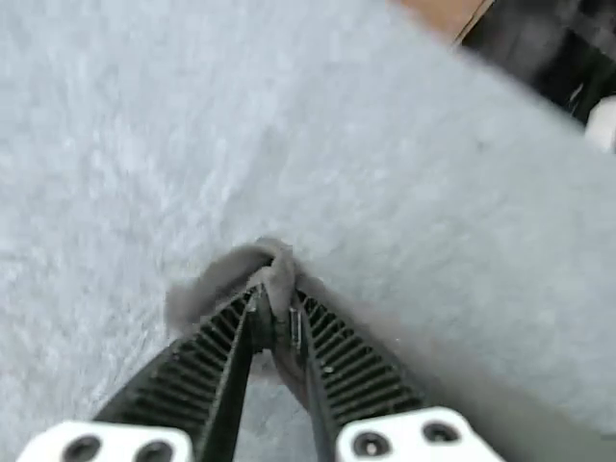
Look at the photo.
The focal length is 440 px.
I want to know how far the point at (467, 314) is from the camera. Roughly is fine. 0.31 meters
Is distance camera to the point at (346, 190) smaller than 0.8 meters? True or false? true
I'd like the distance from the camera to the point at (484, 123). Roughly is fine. 0.36 meters
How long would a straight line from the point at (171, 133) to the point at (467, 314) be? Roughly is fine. 0.25 meters
